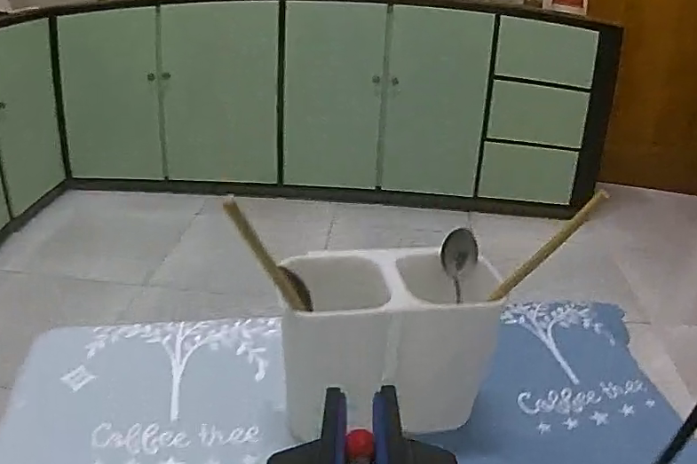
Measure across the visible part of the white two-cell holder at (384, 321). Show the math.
Real span ≈ 14.4 cm
Opposite edges: (284, 348), (496, 336)
Span in pixels = √((496 - 284)² + (348 - 336)²) = 212 px
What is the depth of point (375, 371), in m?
0.360
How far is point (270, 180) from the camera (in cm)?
204.0
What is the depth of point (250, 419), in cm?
40.4
